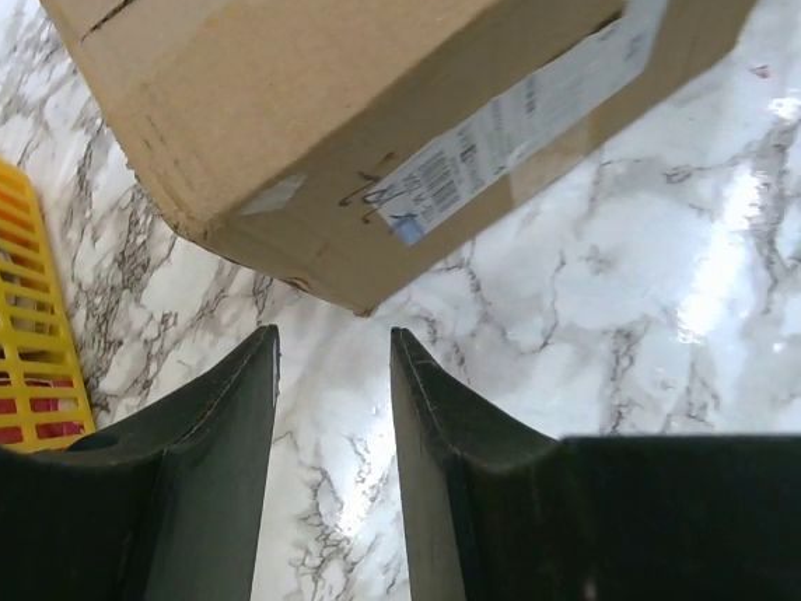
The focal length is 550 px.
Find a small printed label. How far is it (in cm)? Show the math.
Location: (528, 116)
Opposite edges: (388, 222), (665, 6)
Apparent size = √((665 − 388)² + (222 − 6)²) = 351 px
True size ≈ 12.8 cm
Depth = focal length × true size / apparent size = 550 × 12.8 / 351 = 20.1 cm
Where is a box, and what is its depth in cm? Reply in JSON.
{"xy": [329, 102], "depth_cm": 13.9}
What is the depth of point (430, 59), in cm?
13.7
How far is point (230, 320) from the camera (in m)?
0.332
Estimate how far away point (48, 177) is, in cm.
38.3
